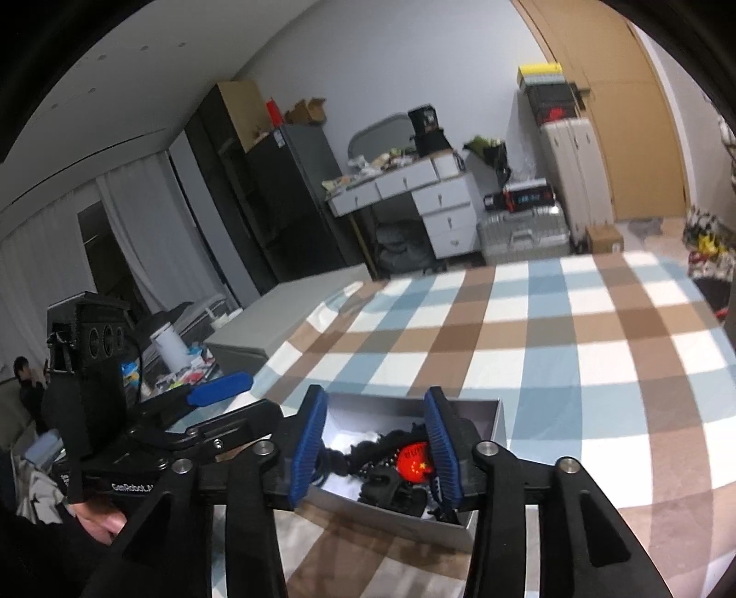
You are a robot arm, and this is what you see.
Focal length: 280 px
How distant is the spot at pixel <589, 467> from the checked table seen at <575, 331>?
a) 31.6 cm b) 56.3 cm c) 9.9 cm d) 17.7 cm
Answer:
d
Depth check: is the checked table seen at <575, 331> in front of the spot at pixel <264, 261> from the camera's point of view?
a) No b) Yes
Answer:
b
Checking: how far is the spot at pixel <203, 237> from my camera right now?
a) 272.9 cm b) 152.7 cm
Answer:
a
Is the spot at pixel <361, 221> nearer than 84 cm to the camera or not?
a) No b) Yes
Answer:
a
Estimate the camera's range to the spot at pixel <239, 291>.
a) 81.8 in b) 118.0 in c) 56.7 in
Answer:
b
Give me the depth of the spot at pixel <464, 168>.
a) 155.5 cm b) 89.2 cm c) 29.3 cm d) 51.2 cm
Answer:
a
